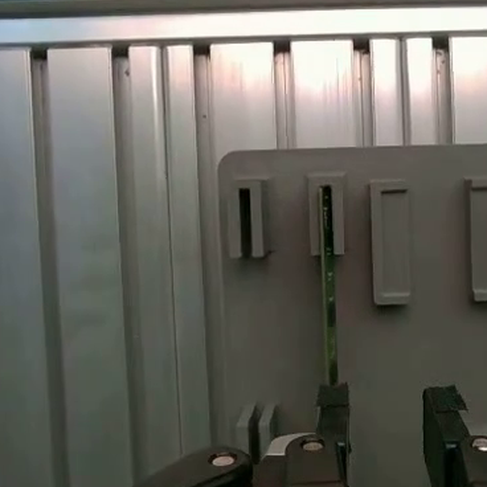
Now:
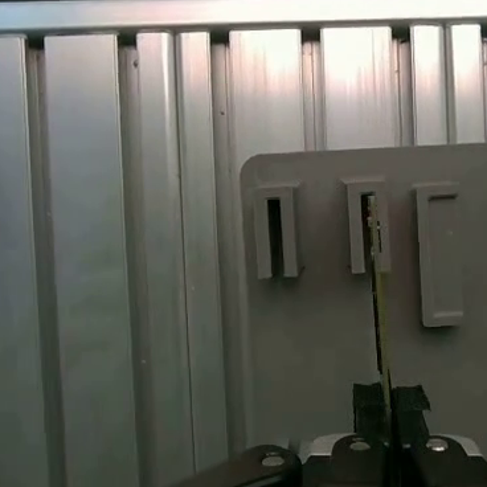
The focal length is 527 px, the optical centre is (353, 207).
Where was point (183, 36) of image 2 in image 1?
[169, 48]
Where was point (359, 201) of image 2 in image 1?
[319, 193]
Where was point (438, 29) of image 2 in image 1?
[395, 42]
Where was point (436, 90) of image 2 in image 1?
[393, 95]
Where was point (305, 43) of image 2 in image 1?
[277, 54]
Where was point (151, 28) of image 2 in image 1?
[141, 42]
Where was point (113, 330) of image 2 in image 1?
[107, 307]
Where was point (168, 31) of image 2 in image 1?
[156, 44]
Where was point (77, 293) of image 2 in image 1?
[76, 274]
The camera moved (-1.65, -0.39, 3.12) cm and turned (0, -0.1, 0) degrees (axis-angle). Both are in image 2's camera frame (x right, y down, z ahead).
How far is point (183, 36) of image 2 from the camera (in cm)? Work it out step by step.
In image 1: (169, 48)
Lens distortion: small
With the camera's turn undone = (169, 48) rotated by (0, 0.1, 0) degrees = (170, 48)
Shift in x = 170 - 183 = -13 px
Pixels from centre = 170 - 353 = -183 px
Depth = (focal length · move right - pixels from centre · move ahead) / shift = (527 · (-1.65) - (-183) · 3.12) / (-13) = (-869.55 - (-570.96)) / (-13) = -298.59 / (-13) = 23.0 cm
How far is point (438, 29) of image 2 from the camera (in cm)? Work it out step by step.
In image 1: (395, 42)
Lens distortion: small
With the camera's turn undone = (395, 42) rotated by (0, 0.1, 0) degrees = (396, 42)
Shift in x = 396 - 438 = -42 px
Pixels from centre = 396 - 353 = 43 px
Depth = (focal length · move right - pixels from centre · move ahead) / shift = (527 · (-1.65) - 43 · 3.12) / (-42) = (-869.55 - 134.16) / (-42) = -1003.71 / (-42) = 23.9 cm
